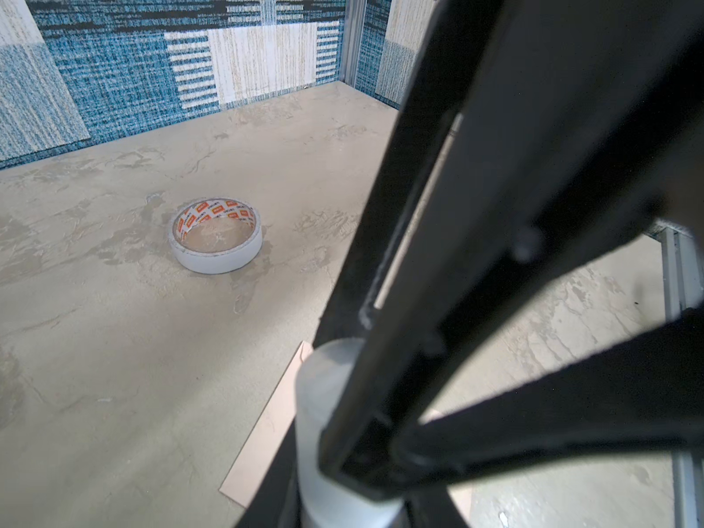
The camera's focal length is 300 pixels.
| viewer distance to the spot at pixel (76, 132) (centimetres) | 41.2 |
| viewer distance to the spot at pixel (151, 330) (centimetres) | 25.6 |
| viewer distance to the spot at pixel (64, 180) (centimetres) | 35.2 |
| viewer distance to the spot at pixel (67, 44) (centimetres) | 36.3 |
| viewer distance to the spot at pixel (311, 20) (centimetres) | 60.7 |
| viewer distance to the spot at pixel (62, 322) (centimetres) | 24.9 |
